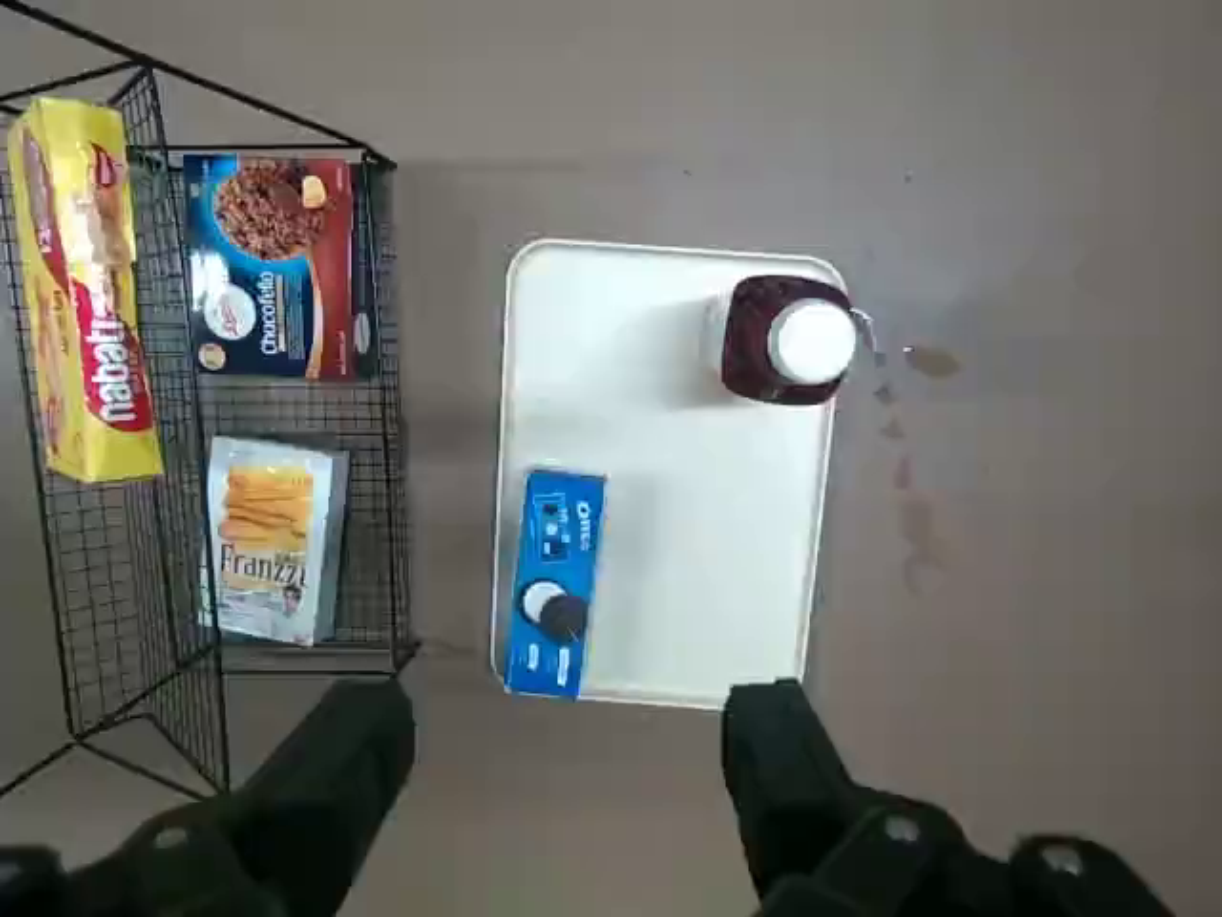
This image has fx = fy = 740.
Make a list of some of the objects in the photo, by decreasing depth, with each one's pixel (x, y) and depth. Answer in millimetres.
black wire basket: [144, 658], 654 mm
white tray: [705, 581], 628 mm
white Franzzi snack bag: [277, 509], 577 mm
blue Oreo box: [560, 530], 565 mm
yellow Nabati package: [67, 159], 375 mm
dark red bottle: [774, 339], 354 mm

